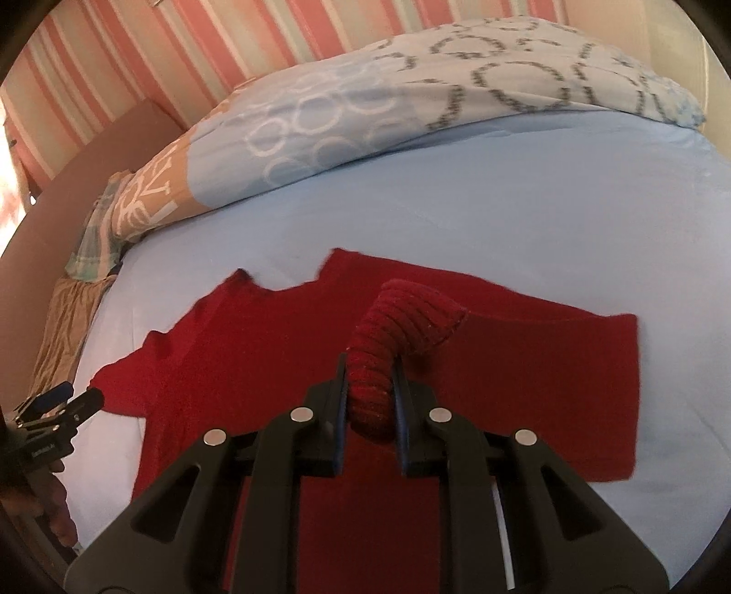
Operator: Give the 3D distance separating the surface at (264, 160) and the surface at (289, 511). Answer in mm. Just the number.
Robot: 528
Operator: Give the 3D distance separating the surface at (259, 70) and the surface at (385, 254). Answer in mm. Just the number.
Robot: 1418
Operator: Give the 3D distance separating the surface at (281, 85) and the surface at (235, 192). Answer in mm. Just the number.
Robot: 290
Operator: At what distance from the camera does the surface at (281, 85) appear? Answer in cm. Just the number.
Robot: 51.1
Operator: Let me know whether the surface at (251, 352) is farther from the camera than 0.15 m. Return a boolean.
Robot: true
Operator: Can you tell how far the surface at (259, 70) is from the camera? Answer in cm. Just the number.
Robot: 102.3
